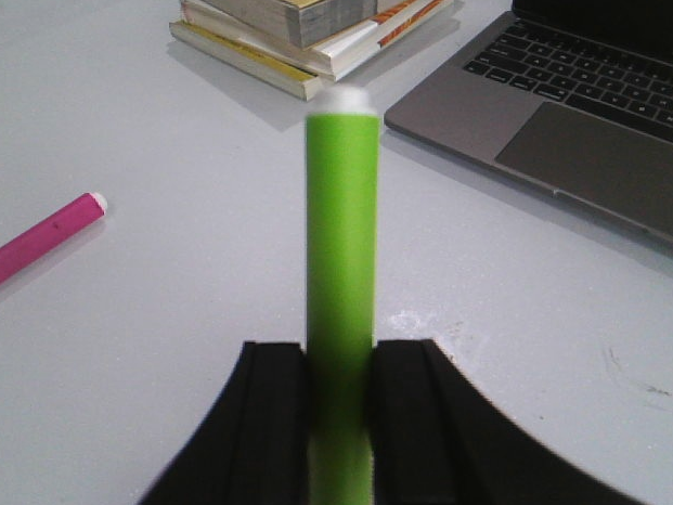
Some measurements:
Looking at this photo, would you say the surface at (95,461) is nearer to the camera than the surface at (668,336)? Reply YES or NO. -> YES.
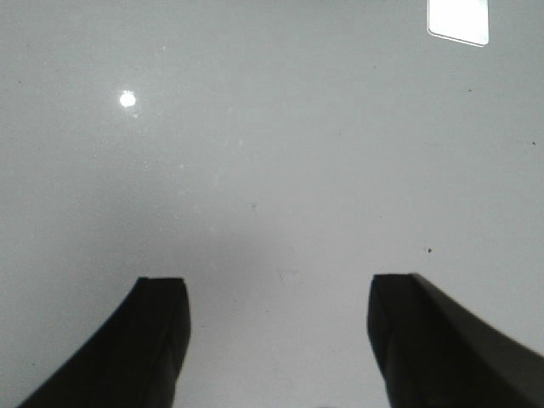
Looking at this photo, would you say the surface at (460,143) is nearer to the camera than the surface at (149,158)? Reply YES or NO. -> NO.
